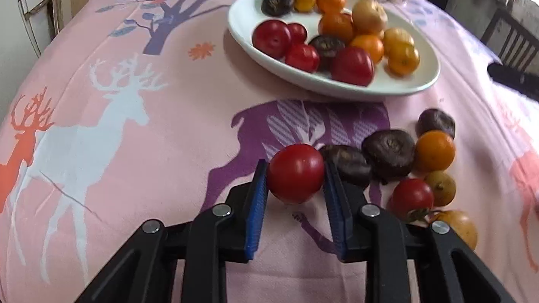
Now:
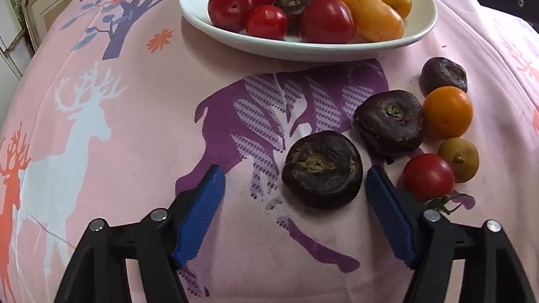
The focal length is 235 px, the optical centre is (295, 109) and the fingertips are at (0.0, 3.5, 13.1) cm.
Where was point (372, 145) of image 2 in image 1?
[372, 168]
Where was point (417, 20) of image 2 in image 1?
[422, 75]
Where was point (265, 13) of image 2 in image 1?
[303, 51]
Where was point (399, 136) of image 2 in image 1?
[394, 162]
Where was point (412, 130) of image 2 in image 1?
[405, 160]
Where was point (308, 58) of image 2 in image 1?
[332, 93]
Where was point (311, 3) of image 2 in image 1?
[342, 50]
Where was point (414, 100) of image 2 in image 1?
[409, 139]
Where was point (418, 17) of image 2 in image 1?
[423, 72]
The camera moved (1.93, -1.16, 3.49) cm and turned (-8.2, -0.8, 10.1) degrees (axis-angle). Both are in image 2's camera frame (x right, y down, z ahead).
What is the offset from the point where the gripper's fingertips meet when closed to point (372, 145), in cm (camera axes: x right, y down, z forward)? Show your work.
Same point in image 1: (372, 168)
Lens distortion: too large to triangulate
Depth by eye ≈ 12.4 cm
Right of the camera ≈ 4.3 cm
Down from the camera ≈ 2.0 cm
From the fingertips = (right, down, depth) - fingertips = (4.3, 2.0, 12.4) - (0.0, 3.5, 13.1) = (4.3, -1.5, -0.7) cm
Would closing now pinch that exact spot? maybe
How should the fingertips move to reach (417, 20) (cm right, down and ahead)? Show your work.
Same point in image 1: (422, 75)
Lens distortion: too large to triangulate
Depth by eye ≈ 18.3 cm
Right of the camera ≈ 11.2 cm
Down from the camera ≈ -8.2 cm
From the fingertips = (right, down, depth) - fingertips = (11.2, -8.2, 18.3) - (0.0, 3.5, 13.1) = (11.2, -11.7, 5.2) cm
Would closing now pinch that exact spot? no
